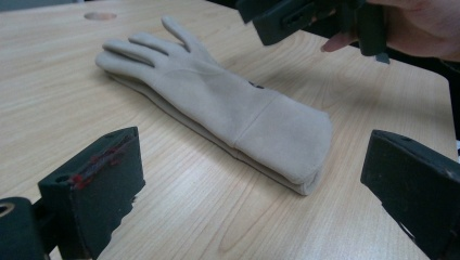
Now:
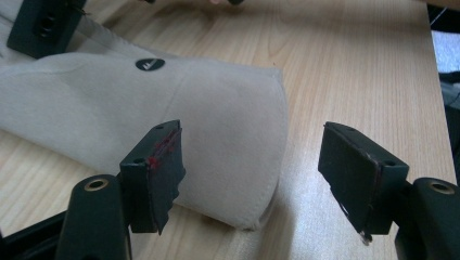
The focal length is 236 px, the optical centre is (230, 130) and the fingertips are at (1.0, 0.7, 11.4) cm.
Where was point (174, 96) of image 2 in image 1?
[268, 104]
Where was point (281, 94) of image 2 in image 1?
[329, 126]
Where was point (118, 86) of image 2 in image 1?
[237, 90]
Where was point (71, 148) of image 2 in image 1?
[200, 115]
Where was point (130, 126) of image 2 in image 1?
[240, 112]
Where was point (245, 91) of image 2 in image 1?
[308, 115]
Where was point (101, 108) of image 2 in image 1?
[222, 99]
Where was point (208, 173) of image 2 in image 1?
[281, 148]
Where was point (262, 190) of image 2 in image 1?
[313, 162]
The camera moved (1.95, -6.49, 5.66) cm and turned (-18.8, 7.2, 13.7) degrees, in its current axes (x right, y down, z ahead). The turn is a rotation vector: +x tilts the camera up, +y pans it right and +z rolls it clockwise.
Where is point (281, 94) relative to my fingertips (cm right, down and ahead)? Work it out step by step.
Same point in image 1: (329, 126)
Lens distortion: small
With the camera's turn undone = (329, 126) rotated by (18.8, -7.2, -13.7) degrees = (289, 26)
Shift in y = 26 - 94 = -68 px
Pixels from centre = 26 - 130 = -104 px
Depth = (focal length * move down - pixels from centre * move ahead) / shift = (236 * (-6.49) - (-104) * 5.66) / (-68) = (-1531.64 - (-588.64)) / (-68) = -943 / (-68) = 13.9 cm
Right of the camera = (x - centre x) * depth / focal length = (281 - 230) * 13.9 / 236 = 3.0 cm
Down from the camera = (y - centre y) * depth / focal length = (94 - 130) * 13.9 / 236 = -2.1 cm
From the fingertips = (right, down, depth) - fingertips = (3.0, -2.1, 13.9) - (1.0, 0.7, 11.4) = (2.0, -2.8, 2.5) cm
Between the fingers? no
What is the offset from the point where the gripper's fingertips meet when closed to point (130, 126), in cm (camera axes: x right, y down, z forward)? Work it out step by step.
Same point in image 1: (240, 112)
Lens distortion: small
With the camera's turn undone = (240, 112) rotated by (18.8, -7.2, -13.7) degrees = (195, 31)
Shift in y = 31 - 126 = -95 px
Pixels from centre = 31 - 130 = -99 px
Depth = (focal length * move down - pixels from centre * move ahead) / shift = (236 * (-6.49) - (-99) * 5.66) / (-95) = (-1531.64 - (-560.34)) / (-95) = -971.3 / (-95) = 10.2 cm
Right of the camera = (x - centre x) * depth / focal length = (130 - 230) * 10.2 / 236 = -4.3 cm
Down from the camera = (y - centre y) * depth / focal length = (126 - 130) * 10.2 / 236 = -0.2 cm
From the fingertips = (right, down, depth) - fingertips = (-4.3, -0.2, 10.2) - (1.0, 0.7, 11.4) = (-5.3, -0.9, -1.2) cm
Between the fingers? no
